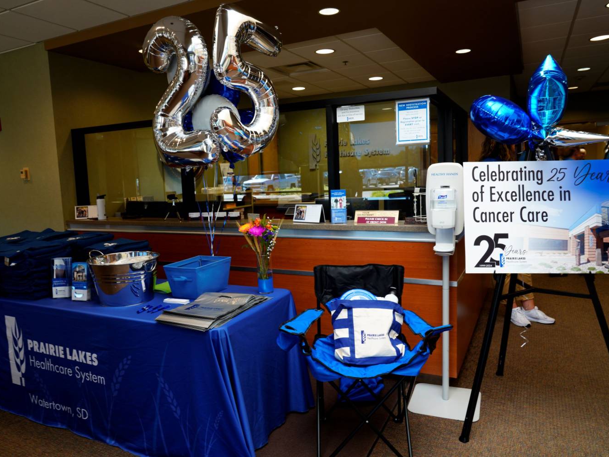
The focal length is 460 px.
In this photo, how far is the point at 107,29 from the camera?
4.24m

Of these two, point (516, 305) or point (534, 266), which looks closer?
point (534, 266)

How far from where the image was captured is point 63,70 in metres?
4.76

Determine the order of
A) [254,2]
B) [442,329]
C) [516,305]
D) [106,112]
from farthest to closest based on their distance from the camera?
[106,112], [516,305], [254,2], [442,329]

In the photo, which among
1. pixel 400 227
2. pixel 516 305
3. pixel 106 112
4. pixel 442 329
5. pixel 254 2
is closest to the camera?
pixel 442 329

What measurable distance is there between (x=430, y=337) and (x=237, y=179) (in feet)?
16.1

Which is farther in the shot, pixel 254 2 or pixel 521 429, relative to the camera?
pixel 254 2

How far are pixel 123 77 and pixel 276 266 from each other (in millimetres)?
3478

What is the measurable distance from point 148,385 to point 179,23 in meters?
1.80

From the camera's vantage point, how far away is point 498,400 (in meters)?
2.76

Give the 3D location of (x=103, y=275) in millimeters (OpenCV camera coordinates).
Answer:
(-997, 235, 2263)

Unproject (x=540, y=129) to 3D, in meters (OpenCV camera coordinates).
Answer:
(1.16, -0.49, 2.28)

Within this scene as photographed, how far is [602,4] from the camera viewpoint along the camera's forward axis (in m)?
4.40

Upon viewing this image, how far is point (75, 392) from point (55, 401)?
0.19 meters

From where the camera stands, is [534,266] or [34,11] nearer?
[534,266]

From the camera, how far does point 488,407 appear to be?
2.68 meters

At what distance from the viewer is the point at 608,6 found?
4.45 meters

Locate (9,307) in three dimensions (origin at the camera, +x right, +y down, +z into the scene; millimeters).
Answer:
(-1637, 440, 2519)

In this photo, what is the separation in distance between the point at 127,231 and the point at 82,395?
2.12m

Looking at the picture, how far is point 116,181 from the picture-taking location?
17.5ft

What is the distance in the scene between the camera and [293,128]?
8.42m

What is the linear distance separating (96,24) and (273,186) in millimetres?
3885

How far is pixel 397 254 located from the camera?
298 cm
